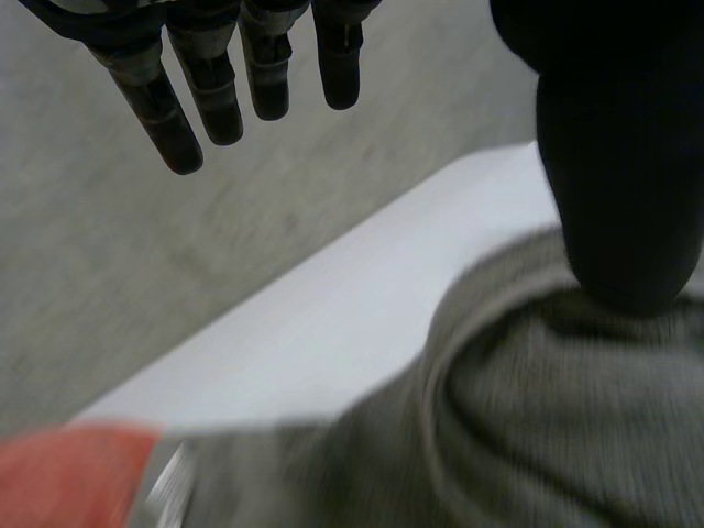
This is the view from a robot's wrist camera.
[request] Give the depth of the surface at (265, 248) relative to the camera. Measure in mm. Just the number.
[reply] 714
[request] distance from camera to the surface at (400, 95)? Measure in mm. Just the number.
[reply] 848
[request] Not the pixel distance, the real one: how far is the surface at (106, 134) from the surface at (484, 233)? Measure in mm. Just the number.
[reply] 511
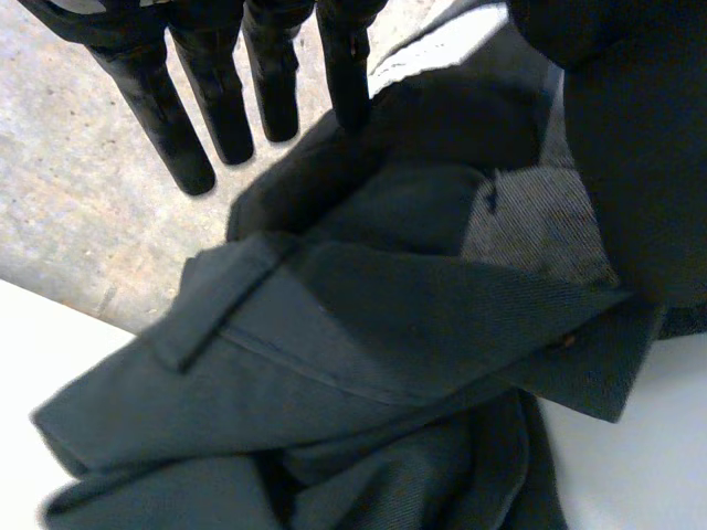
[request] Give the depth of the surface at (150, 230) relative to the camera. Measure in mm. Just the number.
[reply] 446
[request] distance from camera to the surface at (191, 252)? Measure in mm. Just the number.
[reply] 464
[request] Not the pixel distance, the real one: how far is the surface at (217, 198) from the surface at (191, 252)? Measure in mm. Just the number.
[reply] 64
